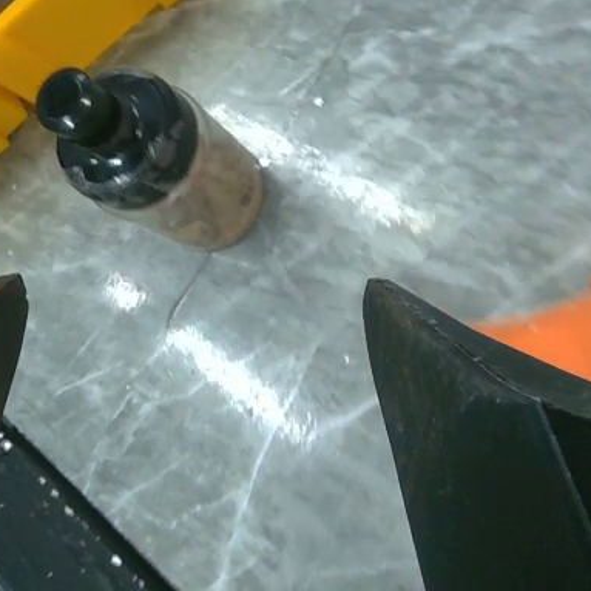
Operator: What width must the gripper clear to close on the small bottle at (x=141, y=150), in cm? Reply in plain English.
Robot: The estimated width of the small bottle at (x=141, y=150) is 5.8 centimetres.
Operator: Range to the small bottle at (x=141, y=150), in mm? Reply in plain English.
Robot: From where the picture was taken, the small bottle at (x=141, y=150) is about 235 millimetres away.
